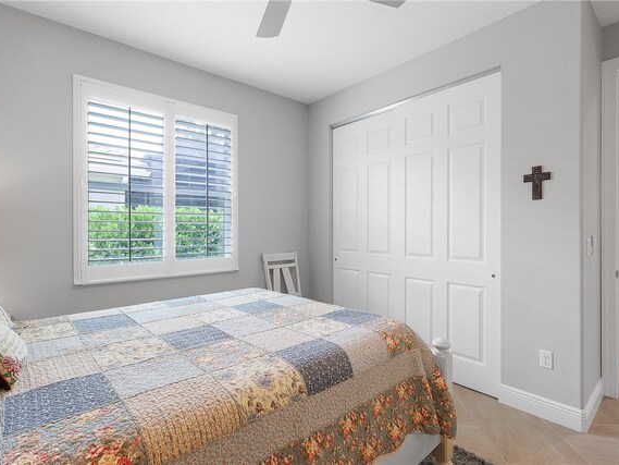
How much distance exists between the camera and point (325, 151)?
3.82 meters

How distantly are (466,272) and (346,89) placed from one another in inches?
87.1

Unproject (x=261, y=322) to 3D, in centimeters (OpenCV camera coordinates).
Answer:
(-25, 48, 176)

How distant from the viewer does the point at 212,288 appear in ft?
10.5

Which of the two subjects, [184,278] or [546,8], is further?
[184,278]

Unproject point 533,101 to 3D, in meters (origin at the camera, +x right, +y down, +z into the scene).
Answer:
(1.50, -0.88, 2.29)

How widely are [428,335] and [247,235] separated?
1.96 metres

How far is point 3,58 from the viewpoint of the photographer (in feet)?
7.05

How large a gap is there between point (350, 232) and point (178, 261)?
1764mm

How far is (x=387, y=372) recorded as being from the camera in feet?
4.90

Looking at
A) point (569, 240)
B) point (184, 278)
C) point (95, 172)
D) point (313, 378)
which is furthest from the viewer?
point (184, 278)

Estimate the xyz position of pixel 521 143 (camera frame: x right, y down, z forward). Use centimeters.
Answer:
(145, -61, 234)

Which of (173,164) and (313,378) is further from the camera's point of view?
(173,164)

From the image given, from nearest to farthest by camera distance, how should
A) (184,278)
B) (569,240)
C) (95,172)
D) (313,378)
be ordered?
1. (313,378)
2. (569,240)
3. (95,172)
4. (184,278)

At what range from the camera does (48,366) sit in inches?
47.4

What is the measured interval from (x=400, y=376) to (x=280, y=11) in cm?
188

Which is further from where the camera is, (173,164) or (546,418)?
(173,164)

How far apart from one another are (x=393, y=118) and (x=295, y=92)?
116 centimetres

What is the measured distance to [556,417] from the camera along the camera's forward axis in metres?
2.18

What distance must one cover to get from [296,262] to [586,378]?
259 cm

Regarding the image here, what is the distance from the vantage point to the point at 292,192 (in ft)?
12.7

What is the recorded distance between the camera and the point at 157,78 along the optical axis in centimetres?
283

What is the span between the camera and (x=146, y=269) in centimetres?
277
